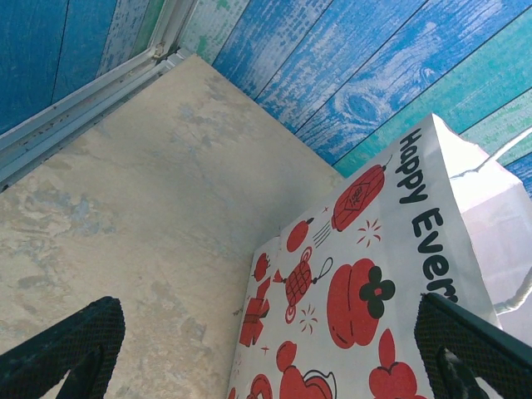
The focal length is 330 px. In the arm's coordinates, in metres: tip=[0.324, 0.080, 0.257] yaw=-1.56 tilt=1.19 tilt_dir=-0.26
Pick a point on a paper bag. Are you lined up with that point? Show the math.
Paper bag: pixel (338, 283)
Spot straight below the gripper: (103, 390)
Gap right in the picture ≈ 0.106 m
Gap up in the picture ≈ 0.057 m
Picture right, in the arm's axes = (cos(yaw), sin(yaw)) = (cos(-1.56), sin(-1.56)) = (0.011, -1.000)
Picture up, in the arm's axes = (-sin(yaw), cos(yaw)) = (1.000, 0.011)
Move = gap right × picture right + gap up × picture up = 0.106 × (0.011, -1.000) + 0.057 × (1.000, 0.011) = (0.058, -0.105) m
New position = tip + move = (0.324, 0.080) + (0.058, -0.105) = (0.382, -0.025) m
Distance to move = √(0.058² + (-0.105)²) = 0.120 m
Lined up (within 0.02 m)? 0.120 ≥ 0.02, so no
